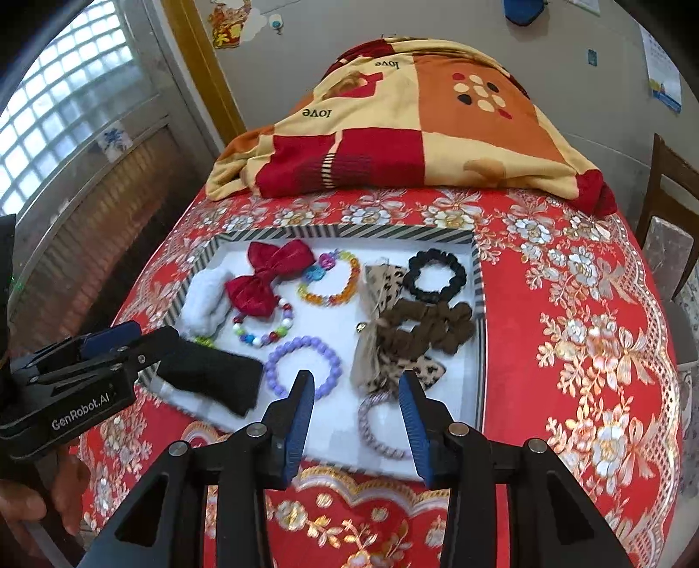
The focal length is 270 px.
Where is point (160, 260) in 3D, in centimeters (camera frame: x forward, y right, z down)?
(40.9, -36.0, -9.4)

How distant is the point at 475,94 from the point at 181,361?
23.77 inches

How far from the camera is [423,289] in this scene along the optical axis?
260 mm

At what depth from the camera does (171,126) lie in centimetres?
46.6

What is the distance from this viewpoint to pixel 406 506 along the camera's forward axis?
16.0 centimetres

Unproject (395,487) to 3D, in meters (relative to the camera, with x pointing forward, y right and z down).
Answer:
(0.170, 0.033, 0.134)

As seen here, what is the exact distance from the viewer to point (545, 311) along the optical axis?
0.22 meters

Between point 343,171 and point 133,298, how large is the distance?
42.1cm

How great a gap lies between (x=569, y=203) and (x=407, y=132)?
0.914 ft

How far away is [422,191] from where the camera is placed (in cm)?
35.2

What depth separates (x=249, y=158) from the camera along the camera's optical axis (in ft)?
1.39

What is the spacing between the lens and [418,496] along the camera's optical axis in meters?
0.16

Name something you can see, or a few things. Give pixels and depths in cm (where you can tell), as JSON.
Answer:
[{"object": "coil hair tie", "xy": [380, 424]}, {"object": "tray", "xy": [349, 231], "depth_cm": 28.7}]

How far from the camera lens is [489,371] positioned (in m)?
0.20

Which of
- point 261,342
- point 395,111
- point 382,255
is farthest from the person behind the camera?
point 395,111

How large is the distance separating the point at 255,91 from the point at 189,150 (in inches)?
10.52

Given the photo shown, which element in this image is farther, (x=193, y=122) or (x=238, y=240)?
(x=193, y=122)

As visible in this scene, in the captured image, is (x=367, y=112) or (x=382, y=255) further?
(x=367, y=112)
